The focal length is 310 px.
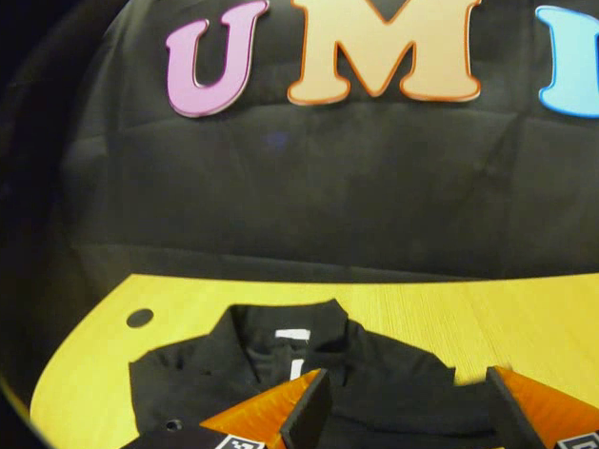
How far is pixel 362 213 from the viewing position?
1.836 ft

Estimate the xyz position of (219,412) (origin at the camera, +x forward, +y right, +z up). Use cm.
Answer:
(24.4, -10.3, -20.3)

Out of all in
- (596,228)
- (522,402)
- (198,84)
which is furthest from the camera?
(198,84)

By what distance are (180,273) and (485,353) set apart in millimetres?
703

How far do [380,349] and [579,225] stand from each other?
1.463 feet

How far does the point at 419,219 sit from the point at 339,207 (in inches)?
6.07

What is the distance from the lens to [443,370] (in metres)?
0.242

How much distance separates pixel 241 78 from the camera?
554 mm

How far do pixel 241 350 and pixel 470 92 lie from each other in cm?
56.0

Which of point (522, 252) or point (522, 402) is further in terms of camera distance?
point (522, 252)

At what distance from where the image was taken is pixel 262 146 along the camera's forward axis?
58.3cm

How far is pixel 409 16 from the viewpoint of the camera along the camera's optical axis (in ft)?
1.302

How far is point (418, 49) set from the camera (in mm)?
416

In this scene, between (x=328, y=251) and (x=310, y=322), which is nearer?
(x=310, y=322)

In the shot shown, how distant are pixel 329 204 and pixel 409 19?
428 millimetres

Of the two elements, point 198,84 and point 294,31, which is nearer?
point 294,31

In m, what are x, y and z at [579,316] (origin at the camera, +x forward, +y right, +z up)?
(0.261, 0.372, -0.147)

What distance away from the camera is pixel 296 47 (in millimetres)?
490

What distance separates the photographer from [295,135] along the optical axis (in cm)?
55.3

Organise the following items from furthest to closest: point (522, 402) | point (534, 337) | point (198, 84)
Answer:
point (198, 84)
point (534, 337)
point (522, 402)

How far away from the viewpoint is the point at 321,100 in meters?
0.511

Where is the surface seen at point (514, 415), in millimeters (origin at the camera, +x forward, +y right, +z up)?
(65, 68, -78)

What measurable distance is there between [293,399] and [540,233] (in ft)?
1.765
